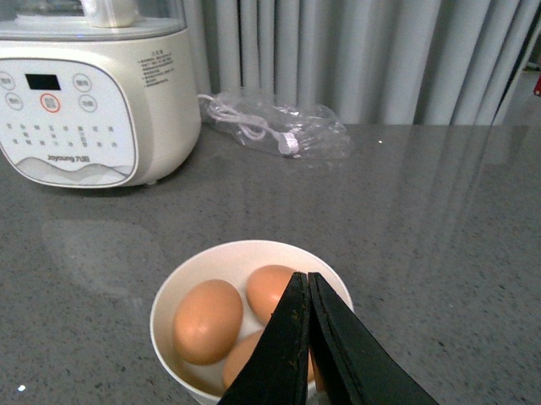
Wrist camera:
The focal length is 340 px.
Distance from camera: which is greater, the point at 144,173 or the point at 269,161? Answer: Of the point at 144,173 and the point at 269,161, the one with the larger depth is the point at 269,161.
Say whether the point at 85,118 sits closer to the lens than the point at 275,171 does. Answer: Yes.
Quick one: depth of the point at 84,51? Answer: Looking through the camera, the point at 84,51 is about 290 millimetres away.
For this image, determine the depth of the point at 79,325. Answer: The camera sees the point at 79,325 at a depth of 235 millimetres.
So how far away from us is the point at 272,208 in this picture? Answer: Looking through the camera, the point at 272,208 is about 366 millimetres away.
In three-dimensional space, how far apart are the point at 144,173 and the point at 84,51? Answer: The distance from the point at 144,173 to the point at 84,51 is 127 millimetres.
